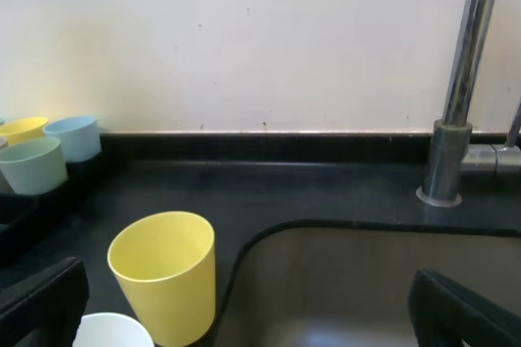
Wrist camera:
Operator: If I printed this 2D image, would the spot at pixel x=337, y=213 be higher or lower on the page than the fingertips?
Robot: higher
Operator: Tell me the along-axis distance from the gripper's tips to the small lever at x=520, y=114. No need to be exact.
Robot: 254 mm
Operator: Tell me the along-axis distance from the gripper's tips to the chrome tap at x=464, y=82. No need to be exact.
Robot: 268 mm
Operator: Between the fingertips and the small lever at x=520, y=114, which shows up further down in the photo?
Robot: the fingertips
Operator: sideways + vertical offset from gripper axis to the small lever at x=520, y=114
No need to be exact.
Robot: right: 269 mm and down: 39 mm
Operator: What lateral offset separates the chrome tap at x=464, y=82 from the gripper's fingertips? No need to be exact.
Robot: right: 211 mm
